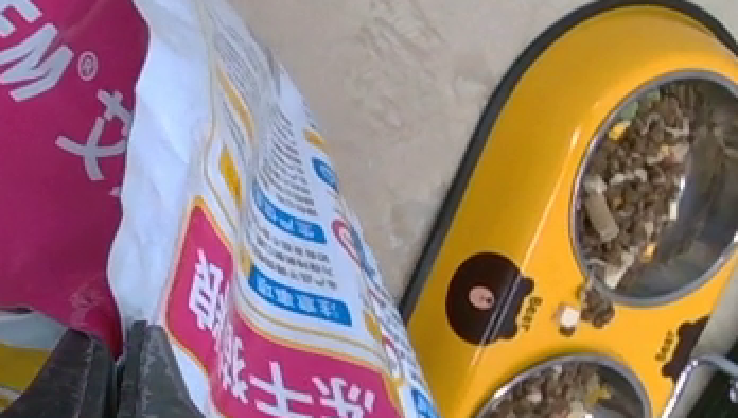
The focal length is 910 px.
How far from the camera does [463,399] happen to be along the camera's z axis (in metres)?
0.533

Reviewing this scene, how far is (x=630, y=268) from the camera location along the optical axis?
0.575 meters

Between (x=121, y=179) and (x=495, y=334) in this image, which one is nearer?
(x=121, y=179)

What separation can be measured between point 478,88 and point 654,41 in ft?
0.326

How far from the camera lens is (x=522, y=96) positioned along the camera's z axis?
1.765 feet

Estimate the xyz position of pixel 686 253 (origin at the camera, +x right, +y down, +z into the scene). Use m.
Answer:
(0.183, 0.026, 0.595)

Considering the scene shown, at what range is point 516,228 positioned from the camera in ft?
1.736

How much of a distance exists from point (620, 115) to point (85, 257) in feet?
1.380

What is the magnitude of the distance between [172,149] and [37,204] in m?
0.028

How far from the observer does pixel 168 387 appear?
0.358 ft

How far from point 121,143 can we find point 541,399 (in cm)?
44.6

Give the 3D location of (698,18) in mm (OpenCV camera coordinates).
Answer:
(192, -115, 596)

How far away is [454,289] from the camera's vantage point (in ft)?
1.765

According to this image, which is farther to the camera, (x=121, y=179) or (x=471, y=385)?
(x=471, y=385)

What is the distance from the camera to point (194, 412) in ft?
0.332

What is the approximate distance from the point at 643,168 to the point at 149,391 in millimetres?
499

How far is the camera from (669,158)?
57.5cm

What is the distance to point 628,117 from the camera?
567 mm

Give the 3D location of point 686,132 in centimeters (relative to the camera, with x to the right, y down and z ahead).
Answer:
(17.8, -4.5, 57.5)

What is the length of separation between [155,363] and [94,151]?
0.205ft

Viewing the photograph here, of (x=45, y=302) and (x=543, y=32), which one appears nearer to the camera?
(x=45, y=302)
